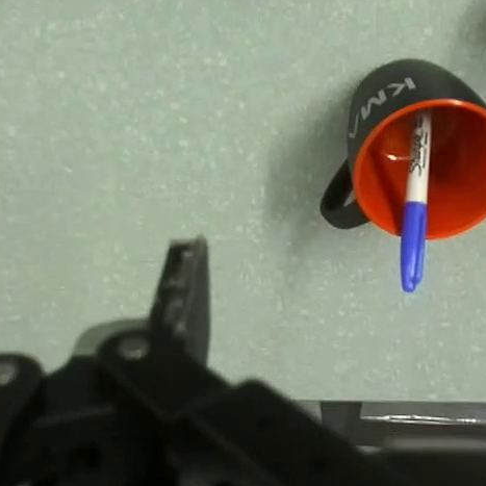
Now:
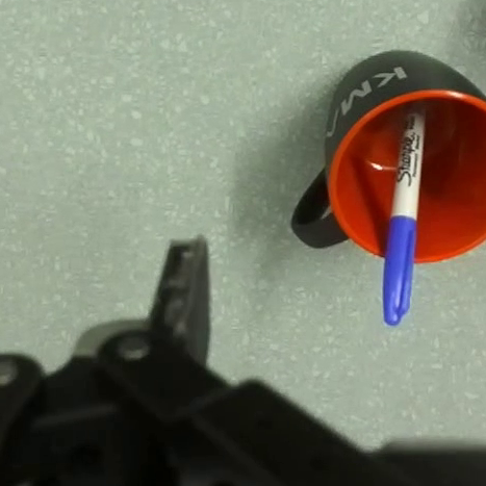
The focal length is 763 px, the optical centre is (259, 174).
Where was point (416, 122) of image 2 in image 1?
[424, 122]
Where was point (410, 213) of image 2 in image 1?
[421, 199]
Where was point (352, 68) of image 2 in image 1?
[368, 75]
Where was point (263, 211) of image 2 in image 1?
[293, 197]
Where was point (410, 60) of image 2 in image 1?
[418, 70]
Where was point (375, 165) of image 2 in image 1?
[390, 156]
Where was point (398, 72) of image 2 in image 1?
[408, 82]
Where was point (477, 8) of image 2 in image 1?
[473, 21]
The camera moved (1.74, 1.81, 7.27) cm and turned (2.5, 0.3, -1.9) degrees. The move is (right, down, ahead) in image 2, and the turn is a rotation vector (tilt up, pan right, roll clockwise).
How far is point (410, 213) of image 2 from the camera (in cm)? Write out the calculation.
In image 1: (421, 199)
Lens distortion: small
Without the rotation = (421, 199) rotated by (-2.5, -0.3, 1.9) degrees = (416, 238)
Parallax in y = 238 - 213 = 25 px
Pixels from centre = 238 - 174 = 64 px
Depth = (focal length × move down - pixels from centre × move ahead) / parallax = (763 × 1.81 - 64 × 7.27) / 25 = (1381.03 - 465.28) / 25 = 915.75 / 25 = 36.6 cm
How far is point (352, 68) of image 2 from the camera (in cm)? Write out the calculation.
In image 1: (368, 75)
Lens distortion: small
Without the rotation = (368, 75) rotated by (-2.5, -0.3, 1.9) degrees = (366, 112)
Parallax in y = 112 - 68 = 44 px
Pixels from centre = 112 - 174 = -62 px
Depth = (focal length × move down - pixels from centre × move ahead) / parallax = (763 × 1.81 - (-62) × 7.27) / 44 = (1381.03 - (-450.74)) / 44 = 1831.77 / 44 = 41.6 cm
